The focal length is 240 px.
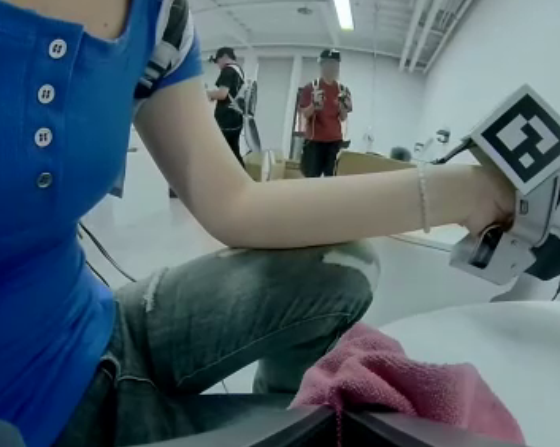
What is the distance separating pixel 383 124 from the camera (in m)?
3.908

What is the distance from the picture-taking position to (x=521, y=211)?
0.441 ft

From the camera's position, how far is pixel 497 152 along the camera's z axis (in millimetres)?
148

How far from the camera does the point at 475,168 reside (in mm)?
180

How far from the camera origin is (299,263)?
0.867 ft

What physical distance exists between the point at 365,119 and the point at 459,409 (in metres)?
4.642

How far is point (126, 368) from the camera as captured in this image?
212mm

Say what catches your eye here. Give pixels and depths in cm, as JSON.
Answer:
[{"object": "crumpled pink terry cloth", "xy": [392, 382], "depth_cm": 7.7}]

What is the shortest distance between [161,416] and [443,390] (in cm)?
27.2

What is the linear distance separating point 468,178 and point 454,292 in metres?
0.655

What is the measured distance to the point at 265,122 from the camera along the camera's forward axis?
4.852 m

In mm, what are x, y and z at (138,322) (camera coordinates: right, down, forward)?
(-176, 108, 266)

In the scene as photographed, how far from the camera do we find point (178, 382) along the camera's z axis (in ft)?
0.838

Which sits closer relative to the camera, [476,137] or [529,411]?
[529,411]

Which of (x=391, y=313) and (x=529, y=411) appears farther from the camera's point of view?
(x=391, y=313)

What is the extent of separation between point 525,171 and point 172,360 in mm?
405

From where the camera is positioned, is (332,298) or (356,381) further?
(332,298)

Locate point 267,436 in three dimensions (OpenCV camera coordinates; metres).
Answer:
(-0.008, 0.066, 0.059)
